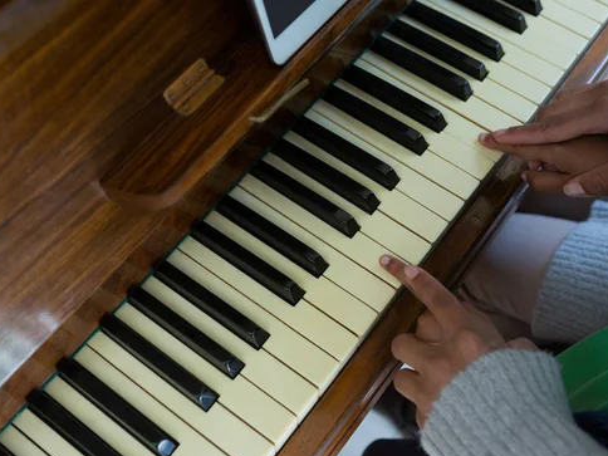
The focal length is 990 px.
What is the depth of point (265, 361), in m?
0.665
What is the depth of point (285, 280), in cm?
68.5
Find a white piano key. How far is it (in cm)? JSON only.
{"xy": [189, 426], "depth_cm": 64.8}
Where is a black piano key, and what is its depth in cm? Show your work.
Position in the image: (117, 408)
Endpoints: (59, 362), (172, 452)
Apparent size = sqrt((172 - 59)^2 + (452 - 362)^2) = 144 px
Physical size ≈ 9.5 cm
Distance = focal length * physical size / apparent size = 990 * 9.5 / 144 = 65.3 cm
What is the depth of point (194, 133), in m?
0.649
